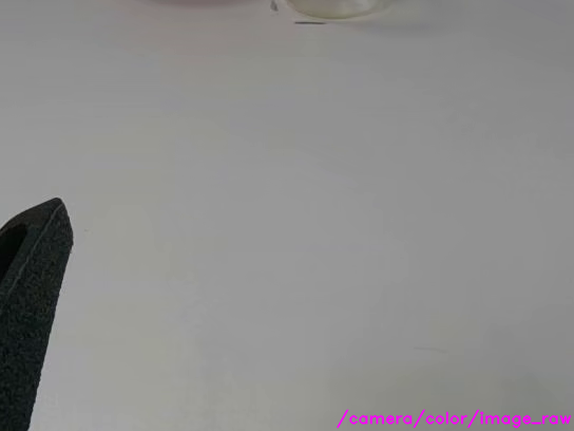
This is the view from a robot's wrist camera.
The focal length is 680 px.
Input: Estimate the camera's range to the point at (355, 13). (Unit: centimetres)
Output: Approximately 46.2 cm
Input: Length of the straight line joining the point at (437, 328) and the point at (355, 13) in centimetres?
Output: Approximately 26.4 cm
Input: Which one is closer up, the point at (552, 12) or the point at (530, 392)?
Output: The point at (530, 392)
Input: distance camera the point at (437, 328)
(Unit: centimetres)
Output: Approximately 26.9 cm
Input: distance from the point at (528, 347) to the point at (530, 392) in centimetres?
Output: Approximately 2.1 cm
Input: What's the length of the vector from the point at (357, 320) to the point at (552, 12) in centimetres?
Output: Approximately 29.9 cm
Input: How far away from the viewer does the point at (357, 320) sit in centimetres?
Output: Approximately 27.2 cm
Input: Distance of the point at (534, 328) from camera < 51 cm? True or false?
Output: True
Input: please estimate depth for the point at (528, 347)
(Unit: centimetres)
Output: Approximately 26.0 cm
